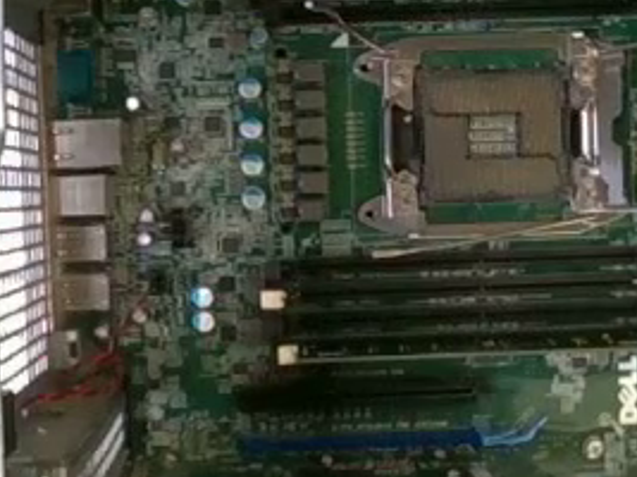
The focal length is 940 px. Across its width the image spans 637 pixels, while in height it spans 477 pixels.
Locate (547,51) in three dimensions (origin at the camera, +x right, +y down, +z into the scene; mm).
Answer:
(87, -72, 362)

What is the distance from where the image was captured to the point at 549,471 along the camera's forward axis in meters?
0.33

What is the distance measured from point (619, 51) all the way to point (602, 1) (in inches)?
0.84

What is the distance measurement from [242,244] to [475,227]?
3.51 inches

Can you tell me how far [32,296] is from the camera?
0.28 meters

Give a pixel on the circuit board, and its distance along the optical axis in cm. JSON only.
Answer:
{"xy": [454, 227], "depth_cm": 36.1}

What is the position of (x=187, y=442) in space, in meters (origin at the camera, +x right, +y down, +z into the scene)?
(-0.051, 0.078, 0.361)

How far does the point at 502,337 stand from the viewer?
36.0 cm

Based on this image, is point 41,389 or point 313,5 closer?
point 41,389

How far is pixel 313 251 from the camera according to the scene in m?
0.36

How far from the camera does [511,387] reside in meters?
0.37

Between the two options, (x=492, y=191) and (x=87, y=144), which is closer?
(x=87, y=144)

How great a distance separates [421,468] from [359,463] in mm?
23

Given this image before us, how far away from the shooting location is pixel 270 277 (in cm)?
34.6

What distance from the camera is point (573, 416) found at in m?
0.37

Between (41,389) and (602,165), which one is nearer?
(41,389)

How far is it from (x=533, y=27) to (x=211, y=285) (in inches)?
6.20

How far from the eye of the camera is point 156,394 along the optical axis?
0.36m
